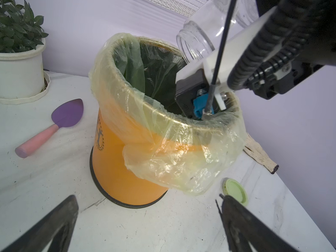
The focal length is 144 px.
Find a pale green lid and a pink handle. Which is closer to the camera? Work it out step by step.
Pale green lid: at (235, 190), depth ~ 46.0 cm
Pink handle: at (50, 129), depth ~ 35.7 cm
Comparison: 35.7 < 46.0
Closer: pink handle
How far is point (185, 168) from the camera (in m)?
0.145
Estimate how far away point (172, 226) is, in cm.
33.4
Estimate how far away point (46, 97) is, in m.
0.432
